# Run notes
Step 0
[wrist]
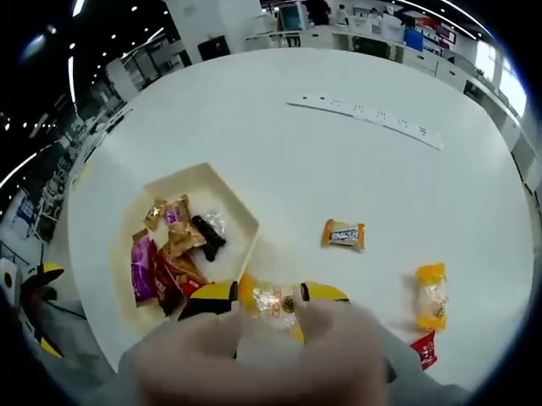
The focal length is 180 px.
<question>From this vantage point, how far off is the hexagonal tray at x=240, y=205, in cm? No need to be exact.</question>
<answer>That's 16 cm.</answer>
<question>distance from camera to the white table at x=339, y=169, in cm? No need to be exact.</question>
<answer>20 cm, roughly.</answer>
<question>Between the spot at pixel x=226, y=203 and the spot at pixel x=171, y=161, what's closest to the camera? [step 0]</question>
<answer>The spot at pixel x=226, y=203 is closest.</answer>
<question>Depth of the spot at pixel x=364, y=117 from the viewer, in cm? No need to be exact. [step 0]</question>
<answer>About 25 cm from the camera.</answer>
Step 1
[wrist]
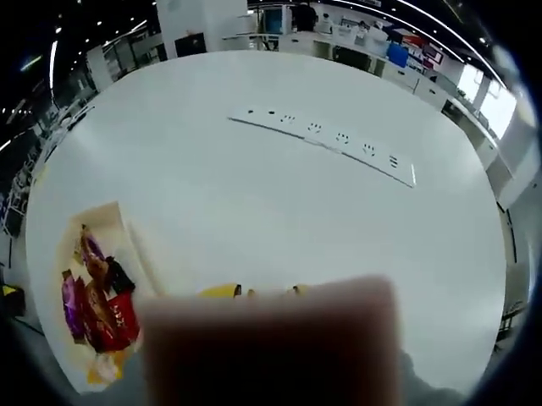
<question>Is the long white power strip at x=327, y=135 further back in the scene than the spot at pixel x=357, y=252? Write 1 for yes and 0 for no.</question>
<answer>1</answer>
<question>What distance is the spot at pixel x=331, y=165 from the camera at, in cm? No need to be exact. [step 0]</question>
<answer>Around 21 cm.</answer>
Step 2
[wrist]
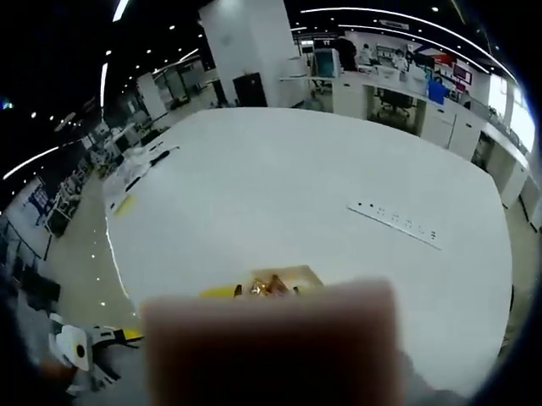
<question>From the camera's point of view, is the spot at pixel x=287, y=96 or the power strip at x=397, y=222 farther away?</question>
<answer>I think the spot at pixel x=287, y=96.</answer>
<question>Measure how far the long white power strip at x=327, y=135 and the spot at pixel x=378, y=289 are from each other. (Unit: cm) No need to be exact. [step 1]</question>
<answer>Looks like 20 cm.</answer>
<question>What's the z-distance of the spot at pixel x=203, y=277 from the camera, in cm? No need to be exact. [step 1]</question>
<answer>It's about 14 cm away.</answer>
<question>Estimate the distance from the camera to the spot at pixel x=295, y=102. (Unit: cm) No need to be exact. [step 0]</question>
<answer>Around 30 cm.</answer>
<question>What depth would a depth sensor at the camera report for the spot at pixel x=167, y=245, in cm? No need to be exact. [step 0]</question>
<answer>Maybe 17 cm.</answer>
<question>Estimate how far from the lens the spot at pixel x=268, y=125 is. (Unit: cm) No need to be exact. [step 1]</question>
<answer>It's roughly 24 cm from the lens.</answer>
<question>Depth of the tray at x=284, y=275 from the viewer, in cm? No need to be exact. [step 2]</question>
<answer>Roughly 32 cm from the viewpoint.</answer>
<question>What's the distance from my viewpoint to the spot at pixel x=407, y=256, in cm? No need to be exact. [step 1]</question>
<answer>Maybe 14 cm.</answer>
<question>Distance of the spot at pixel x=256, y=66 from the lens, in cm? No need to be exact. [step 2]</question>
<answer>Depth: 199 cm.</answer>
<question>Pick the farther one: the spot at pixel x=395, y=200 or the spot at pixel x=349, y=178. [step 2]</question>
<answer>the spot at pixel x=349, y=178</answer>
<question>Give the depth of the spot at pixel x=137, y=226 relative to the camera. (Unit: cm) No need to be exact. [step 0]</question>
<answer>Roughly 20 cm from the viewpoint.</answer>
